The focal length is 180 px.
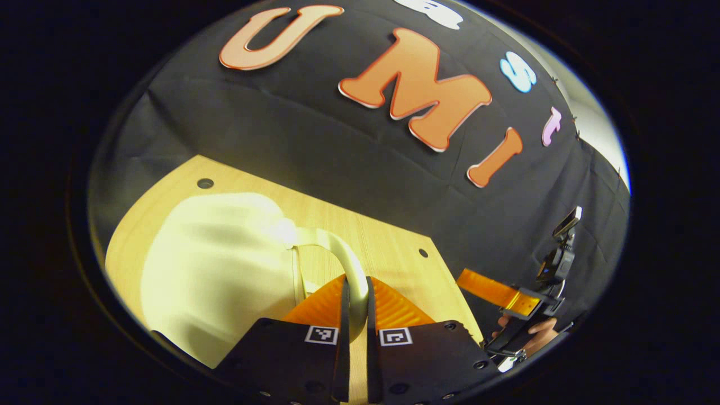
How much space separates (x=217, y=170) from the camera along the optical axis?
475mm

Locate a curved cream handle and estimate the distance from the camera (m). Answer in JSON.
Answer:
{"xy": [351, 270], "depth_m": 0.133}

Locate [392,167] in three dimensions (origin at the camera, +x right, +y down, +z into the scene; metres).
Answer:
(0.109, -0.140, 0.563)

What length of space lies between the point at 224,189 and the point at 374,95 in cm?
54.5

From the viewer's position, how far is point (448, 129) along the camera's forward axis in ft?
1.547

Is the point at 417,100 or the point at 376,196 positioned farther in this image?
the point at 376,196

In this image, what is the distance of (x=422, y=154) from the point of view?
1.766 feet

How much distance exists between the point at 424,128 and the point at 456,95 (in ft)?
0.556

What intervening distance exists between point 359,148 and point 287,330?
20.05 inches

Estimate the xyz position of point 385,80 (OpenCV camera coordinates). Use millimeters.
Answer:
(69, -365, 355)

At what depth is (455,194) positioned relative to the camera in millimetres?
702

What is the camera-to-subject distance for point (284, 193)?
592 mm

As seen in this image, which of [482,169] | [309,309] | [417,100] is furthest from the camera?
[482,169]

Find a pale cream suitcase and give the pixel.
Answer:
[214, 270]

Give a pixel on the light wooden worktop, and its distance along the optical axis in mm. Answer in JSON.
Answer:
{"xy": [388, 242], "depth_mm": 699}

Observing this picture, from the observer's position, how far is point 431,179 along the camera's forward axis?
0.624 m

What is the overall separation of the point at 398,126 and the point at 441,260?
2.390 ft

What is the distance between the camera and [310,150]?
500 millimetres

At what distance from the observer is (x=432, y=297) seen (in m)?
0.545

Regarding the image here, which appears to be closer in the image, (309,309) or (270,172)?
(309,309)
